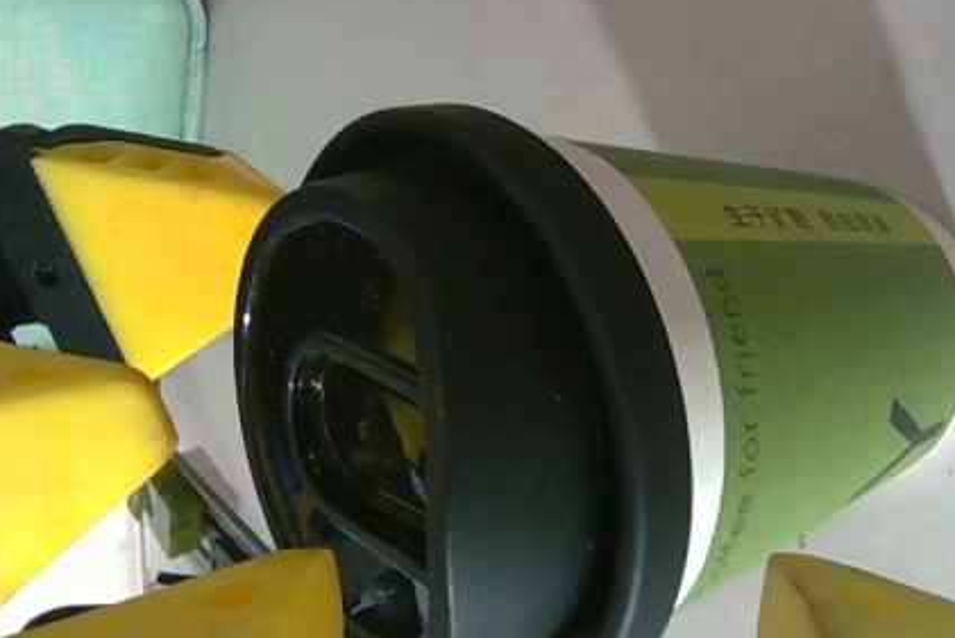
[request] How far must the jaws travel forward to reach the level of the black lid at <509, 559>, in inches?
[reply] 0.2 inches
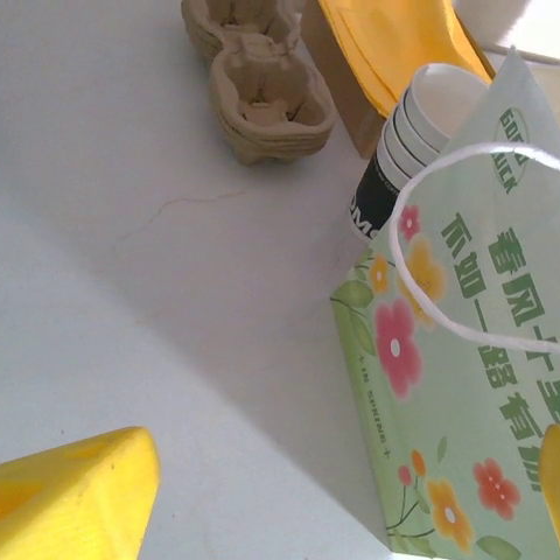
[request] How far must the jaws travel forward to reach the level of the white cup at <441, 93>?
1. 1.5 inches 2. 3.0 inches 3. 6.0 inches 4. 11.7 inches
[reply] 4
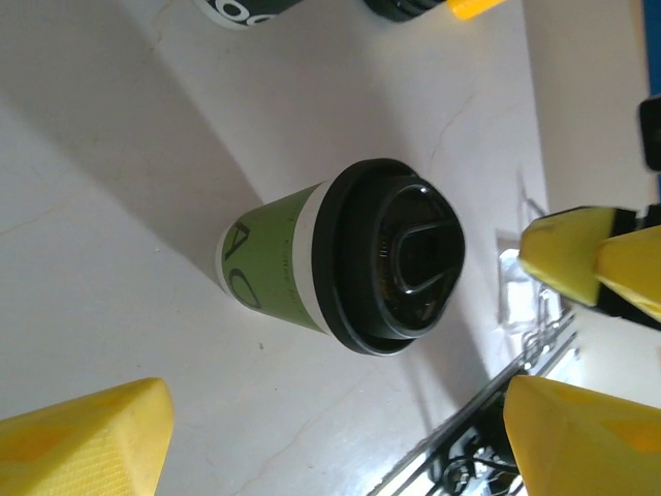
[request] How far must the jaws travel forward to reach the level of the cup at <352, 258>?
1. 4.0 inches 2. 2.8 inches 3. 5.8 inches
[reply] 2
